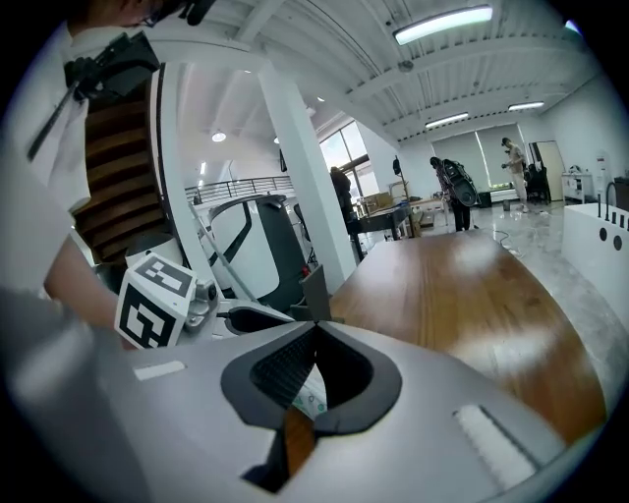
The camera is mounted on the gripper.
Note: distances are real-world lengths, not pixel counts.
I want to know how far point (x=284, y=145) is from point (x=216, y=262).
Around 1.49 metres.
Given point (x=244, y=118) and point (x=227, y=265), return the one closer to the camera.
Point (x=227, y=265).
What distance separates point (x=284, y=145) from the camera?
Around 1.03 metres.
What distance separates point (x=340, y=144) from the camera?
Around 6.15 metres.
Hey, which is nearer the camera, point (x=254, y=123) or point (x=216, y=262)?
Point (x=216, y=262).
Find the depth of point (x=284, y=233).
Around 1.28 metres.
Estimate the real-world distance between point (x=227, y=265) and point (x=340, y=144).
Around 7.58 metres.
